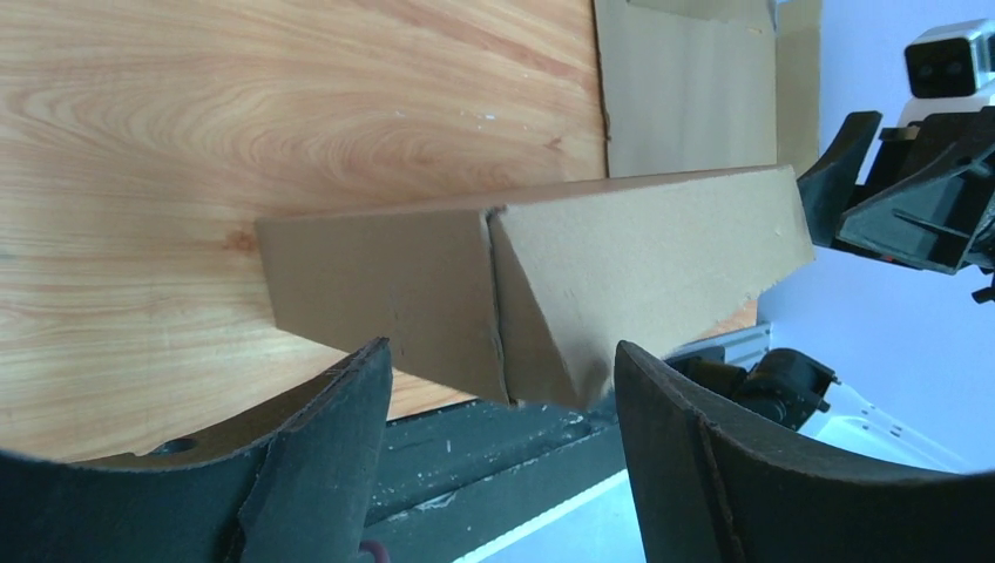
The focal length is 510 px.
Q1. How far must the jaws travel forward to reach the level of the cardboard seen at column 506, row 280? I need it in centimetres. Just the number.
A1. 0.9

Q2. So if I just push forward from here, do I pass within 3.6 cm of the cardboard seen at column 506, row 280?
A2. yep

